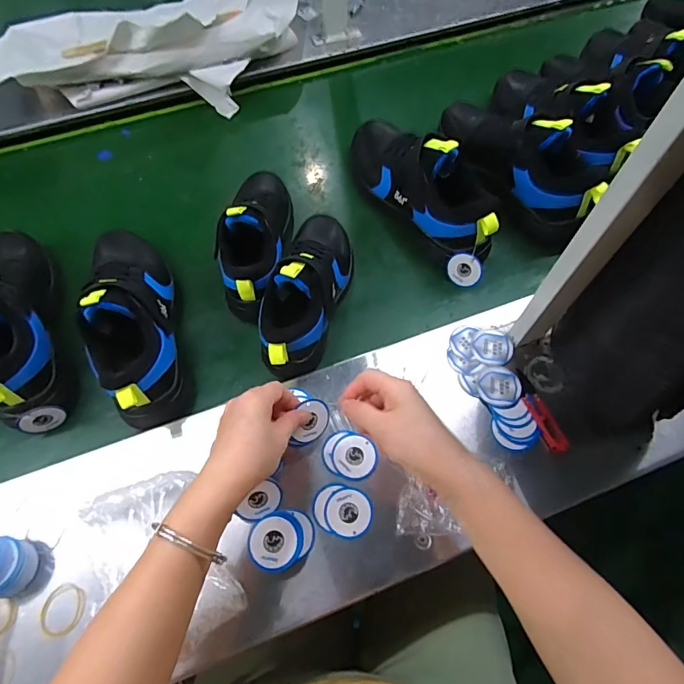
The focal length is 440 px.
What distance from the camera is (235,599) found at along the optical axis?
0.42 metres

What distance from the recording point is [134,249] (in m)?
0.61

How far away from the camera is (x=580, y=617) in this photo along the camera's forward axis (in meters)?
0.31

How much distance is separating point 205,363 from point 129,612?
311mm

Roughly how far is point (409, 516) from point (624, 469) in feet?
0.80

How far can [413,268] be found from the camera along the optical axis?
0.64 meters

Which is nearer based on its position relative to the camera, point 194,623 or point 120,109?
point 194,623

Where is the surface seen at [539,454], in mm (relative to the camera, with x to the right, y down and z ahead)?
(220, 125, 492)

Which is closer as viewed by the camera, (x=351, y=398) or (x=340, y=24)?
(x=351, y=398)

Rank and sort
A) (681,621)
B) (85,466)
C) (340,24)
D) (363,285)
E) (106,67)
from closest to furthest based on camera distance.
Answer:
(85,466), (363,285), (106,67), (340,24), (681,621)

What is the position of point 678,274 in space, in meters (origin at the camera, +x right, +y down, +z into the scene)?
(0.265, -0.053, 0.348)

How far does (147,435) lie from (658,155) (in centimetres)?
55.5

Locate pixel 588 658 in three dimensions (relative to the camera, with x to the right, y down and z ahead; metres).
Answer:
(0.169, 0.218, 0.305)

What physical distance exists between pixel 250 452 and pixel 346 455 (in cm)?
14.5

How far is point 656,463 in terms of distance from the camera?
0.49 metres

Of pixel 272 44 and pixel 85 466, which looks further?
pixel 272 44

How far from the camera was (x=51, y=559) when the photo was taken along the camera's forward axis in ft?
1.49

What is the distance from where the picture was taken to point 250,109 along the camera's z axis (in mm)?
770

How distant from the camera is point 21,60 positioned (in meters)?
0.67

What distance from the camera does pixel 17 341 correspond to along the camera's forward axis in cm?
48.6

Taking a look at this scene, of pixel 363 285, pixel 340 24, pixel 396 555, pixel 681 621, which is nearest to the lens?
pixel 396 555

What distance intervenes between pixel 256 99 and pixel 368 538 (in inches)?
28.69

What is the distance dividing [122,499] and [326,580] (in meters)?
0.21
